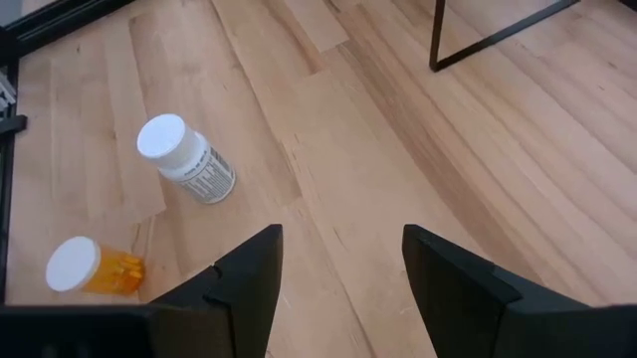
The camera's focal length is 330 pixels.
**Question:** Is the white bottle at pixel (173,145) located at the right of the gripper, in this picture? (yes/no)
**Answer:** No.

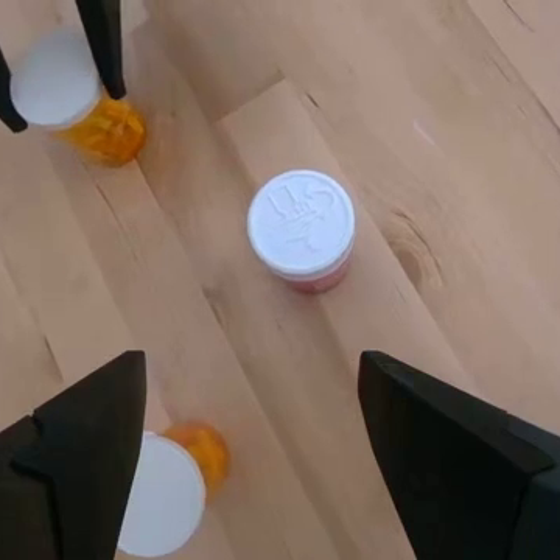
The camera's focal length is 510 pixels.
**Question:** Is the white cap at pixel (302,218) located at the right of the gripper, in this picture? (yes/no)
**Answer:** Yes.

